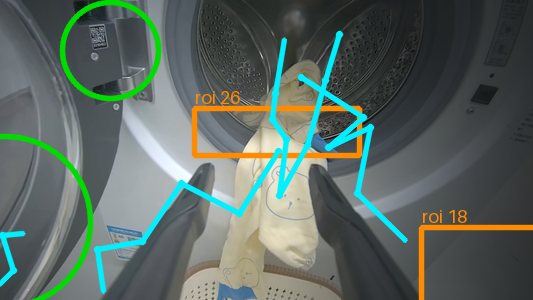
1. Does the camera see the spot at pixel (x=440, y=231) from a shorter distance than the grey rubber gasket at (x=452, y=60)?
No.
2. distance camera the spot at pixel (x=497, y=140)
0.289m.
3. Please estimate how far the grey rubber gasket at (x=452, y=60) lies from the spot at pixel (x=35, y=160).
0.393m.
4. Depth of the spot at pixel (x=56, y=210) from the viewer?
0.161m.
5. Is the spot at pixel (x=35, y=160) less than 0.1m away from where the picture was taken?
No.
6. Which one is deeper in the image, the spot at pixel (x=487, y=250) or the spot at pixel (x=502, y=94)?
The spot at pixel (x=487, y=250).
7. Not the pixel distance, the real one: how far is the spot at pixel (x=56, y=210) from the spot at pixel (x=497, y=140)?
0.438m.
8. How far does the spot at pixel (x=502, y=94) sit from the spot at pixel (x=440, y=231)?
0.225m.
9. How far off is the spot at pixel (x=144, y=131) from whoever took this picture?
0.328m.
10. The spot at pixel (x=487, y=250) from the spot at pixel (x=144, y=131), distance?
0.951m.
